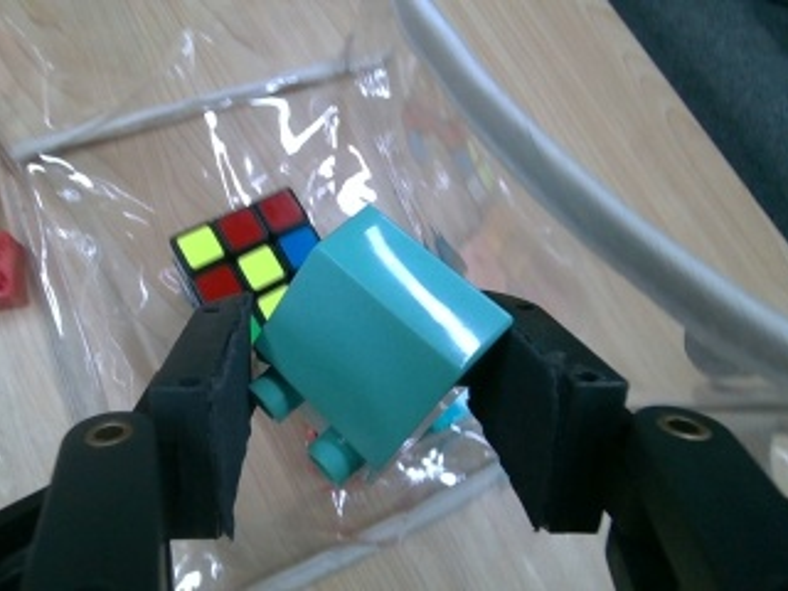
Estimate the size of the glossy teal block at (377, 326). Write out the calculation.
True span: about 3.2 cm
Edge pixels: (312, 405), (435, 258)
Span in the image = sqrt((435 - 312)^2 + (405 - 258)^2) = 192 px
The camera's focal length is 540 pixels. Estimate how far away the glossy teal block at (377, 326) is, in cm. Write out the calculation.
Distance from the camera = focal length * true span / span in the image = 540 * 3.2 / 192 = 9.0 cm
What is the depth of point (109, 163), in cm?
28.1
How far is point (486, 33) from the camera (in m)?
0.342
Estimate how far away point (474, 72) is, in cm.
8.3
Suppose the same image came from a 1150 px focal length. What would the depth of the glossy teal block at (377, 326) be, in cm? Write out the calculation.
Distance from the camera = focal length * true span / span in the image = 1150 * 3.2 / 192 = 19.2 cm
